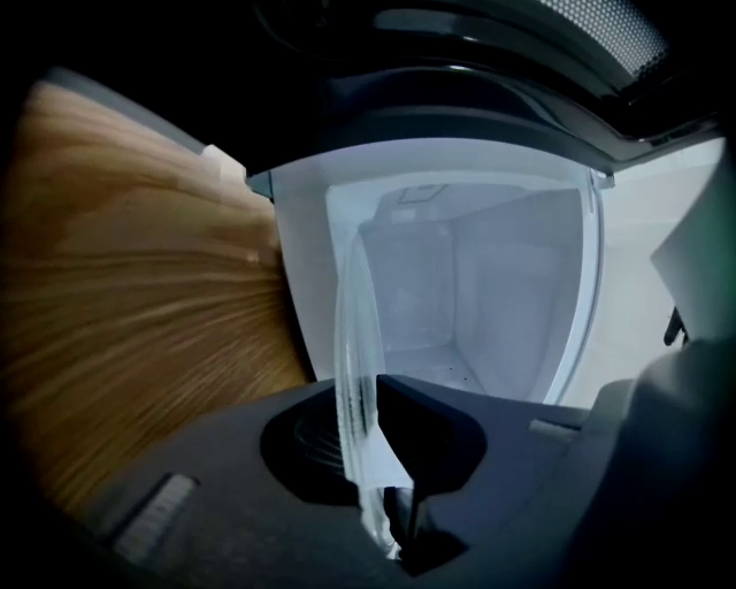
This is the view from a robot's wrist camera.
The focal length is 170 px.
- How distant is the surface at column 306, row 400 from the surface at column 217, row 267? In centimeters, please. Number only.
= 6.9
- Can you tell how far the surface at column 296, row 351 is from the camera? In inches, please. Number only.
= 4.3
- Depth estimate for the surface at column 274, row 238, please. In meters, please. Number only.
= 0.099
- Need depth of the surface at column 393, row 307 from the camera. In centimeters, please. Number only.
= 34.2
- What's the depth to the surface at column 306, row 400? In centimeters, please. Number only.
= 6.9
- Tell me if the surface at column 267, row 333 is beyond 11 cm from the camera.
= no
